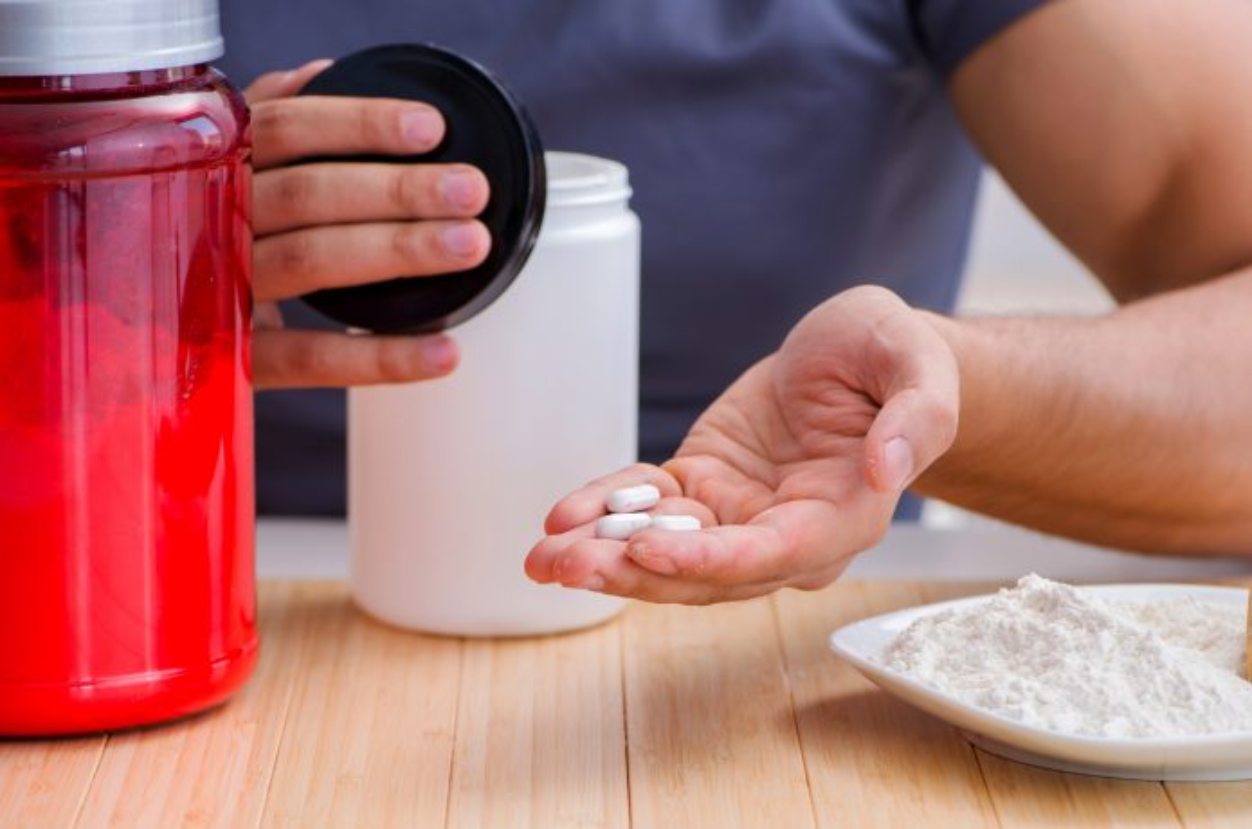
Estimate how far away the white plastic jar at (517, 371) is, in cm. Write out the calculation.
Opposite edges: (550, 152), (550, 632)
Actual span: about 16.9 cm
Span in the image = 632 - 152 = 480 px
Focal length: about 3610 px
Depth = focal length * actual span / span in the image = 3610 * 16.9 / 480 = 127.1 cm
